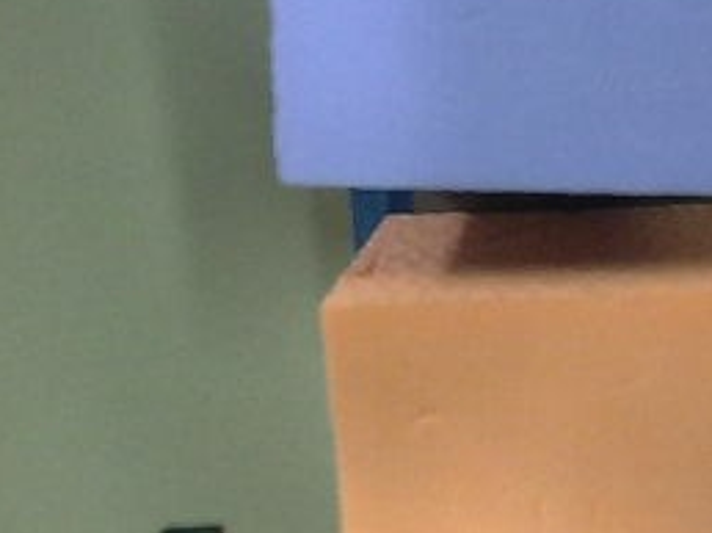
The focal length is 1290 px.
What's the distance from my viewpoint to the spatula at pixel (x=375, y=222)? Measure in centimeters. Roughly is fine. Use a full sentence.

This image doesn't seem to have a spatula in it.

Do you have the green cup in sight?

no

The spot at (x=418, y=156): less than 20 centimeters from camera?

yes

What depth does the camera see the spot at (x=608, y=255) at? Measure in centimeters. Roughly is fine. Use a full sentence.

The estimated depth of the spot at (x=608, y=255) from the camera is 16 centimeters.

